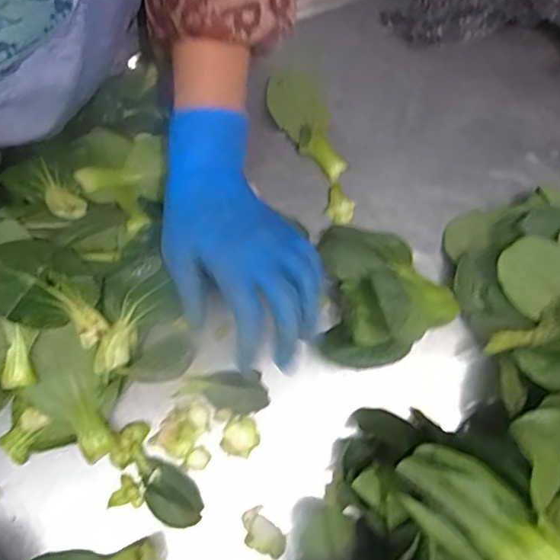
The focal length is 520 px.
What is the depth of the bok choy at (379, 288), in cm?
39.4
